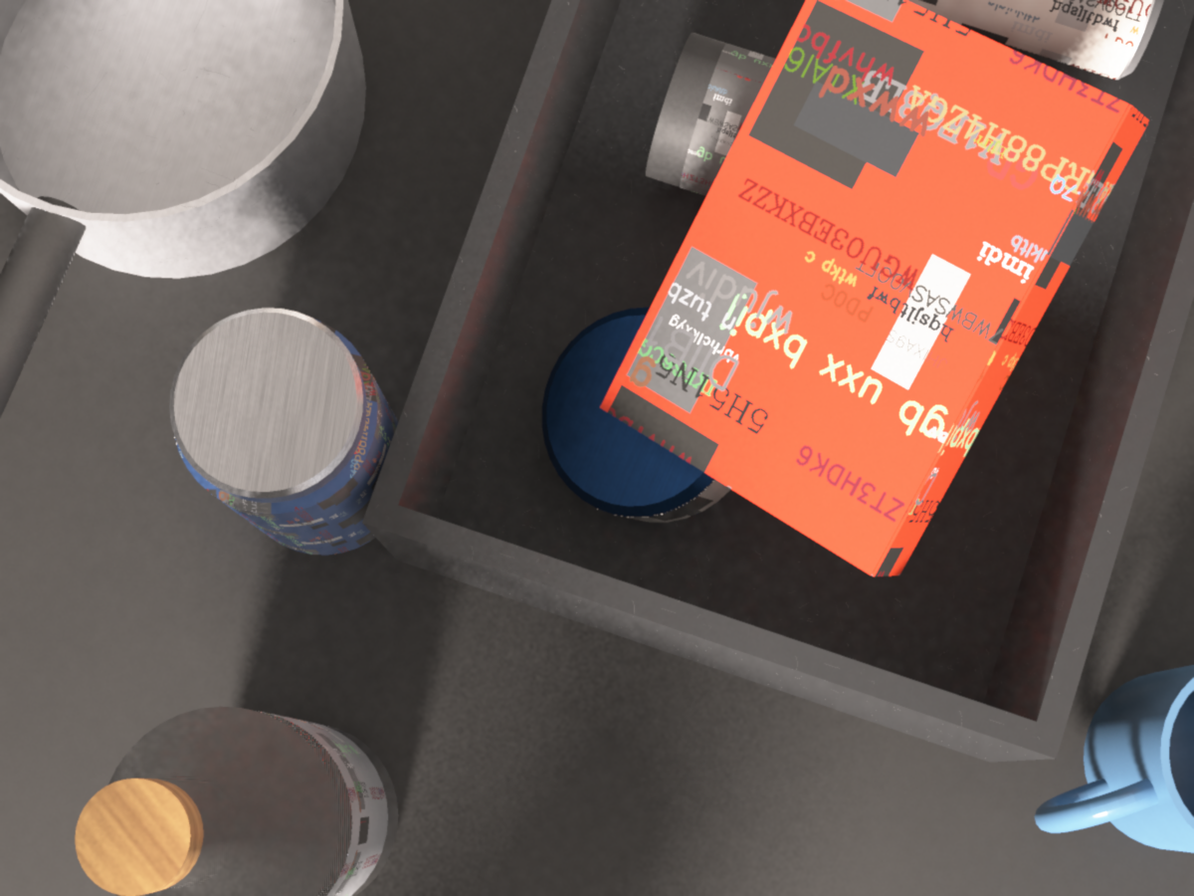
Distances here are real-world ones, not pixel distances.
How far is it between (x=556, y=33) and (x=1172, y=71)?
0.292m

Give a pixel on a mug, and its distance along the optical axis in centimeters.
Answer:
(1136, 765), 73.0 centimeters

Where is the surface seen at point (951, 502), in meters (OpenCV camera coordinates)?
(0.149, 0.023, 0.825)

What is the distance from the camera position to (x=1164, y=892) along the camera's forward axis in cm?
80.1

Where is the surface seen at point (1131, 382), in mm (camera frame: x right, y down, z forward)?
(198, -24, 727)

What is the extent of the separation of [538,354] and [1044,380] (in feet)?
0.705

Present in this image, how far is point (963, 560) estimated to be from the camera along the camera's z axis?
82.1cm

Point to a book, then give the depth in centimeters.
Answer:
(871, 270), 71.0 centimeters

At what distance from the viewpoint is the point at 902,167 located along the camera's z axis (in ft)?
2.317

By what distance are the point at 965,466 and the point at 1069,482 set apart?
5.4 centimetres

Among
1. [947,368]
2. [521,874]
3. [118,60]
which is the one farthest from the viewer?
[118,60]

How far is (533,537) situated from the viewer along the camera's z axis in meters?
0.823

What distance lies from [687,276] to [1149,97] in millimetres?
250

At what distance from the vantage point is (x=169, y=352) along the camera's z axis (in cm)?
84.0

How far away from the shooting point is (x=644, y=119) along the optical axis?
0.854 m

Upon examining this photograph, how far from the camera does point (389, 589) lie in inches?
32.40

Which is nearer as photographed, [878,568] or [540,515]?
[878,568]

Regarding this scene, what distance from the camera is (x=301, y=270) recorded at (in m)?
0.846
